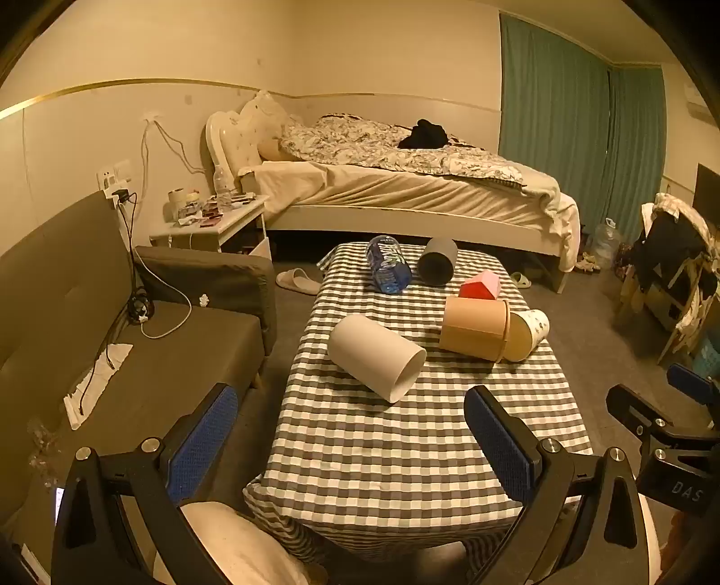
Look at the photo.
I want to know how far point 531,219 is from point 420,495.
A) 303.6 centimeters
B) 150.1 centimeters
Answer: B)
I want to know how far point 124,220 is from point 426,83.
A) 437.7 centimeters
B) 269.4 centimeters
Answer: B)
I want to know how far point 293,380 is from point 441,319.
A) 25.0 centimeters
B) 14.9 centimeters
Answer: A)
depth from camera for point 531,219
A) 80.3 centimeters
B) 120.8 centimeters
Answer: B)
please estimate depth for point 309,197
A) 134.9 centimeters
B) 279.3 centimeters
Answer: A)
